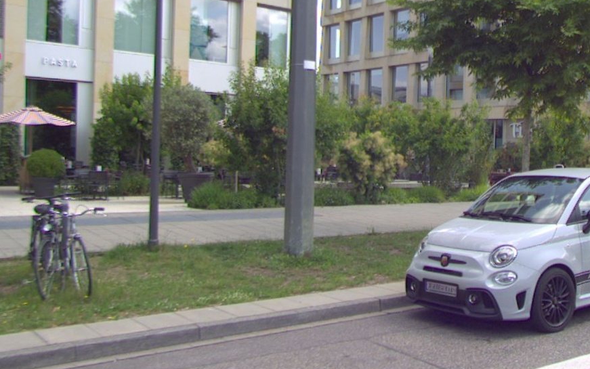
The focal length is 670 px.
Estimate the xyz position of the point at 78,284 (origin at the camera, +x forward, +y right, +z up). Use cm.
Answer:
(766, -224, -101)

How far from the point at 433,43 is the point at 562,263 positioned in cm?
741

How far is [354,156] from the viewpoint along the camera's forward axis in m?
18.0

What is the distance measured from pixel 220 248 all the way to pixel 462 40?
18.7 ft

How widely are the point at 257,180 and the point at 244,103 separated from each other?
2.05 metres

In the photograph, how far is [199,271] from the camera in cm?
914

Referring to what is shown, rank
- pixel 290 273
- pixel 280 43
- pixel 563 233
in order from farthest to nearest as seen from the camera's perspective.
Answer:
pixel 280 43
pixel 290 273
pixel 563 233

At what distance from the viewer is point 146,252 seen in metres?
9.91

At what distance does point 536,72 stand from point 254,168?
7.43 m

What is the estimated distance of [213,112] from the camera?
17996mm

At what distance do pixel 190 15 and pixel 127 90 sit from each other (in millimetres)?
7307

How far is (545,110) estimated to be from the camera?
42.3 ft

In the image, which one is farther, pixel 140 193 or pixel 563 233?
pixel 140 193

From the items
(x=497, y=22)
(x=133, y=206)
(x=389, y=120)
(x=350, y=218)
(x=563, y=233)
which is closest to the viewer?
(x=563, y=233)

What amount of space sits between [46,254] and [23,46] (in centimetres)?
1807

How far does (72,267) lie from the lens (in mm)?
8006

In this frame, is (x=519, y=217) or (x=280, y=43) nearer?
(x=519, y=217)

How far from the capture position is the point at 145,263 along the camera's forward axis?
9474 millimetres

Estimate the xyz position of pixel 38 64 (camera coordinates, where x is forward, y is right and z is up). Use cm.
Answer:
(2449, -846, 393)

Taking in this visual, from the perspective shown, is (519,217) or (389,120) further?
(389,120)

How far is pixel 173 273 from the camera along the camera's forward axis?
9.02 meters

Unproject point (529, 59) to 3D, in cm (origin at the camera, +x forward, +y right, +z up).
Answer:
(1098, 399, 207)

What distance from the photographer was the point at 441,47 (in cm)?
1268
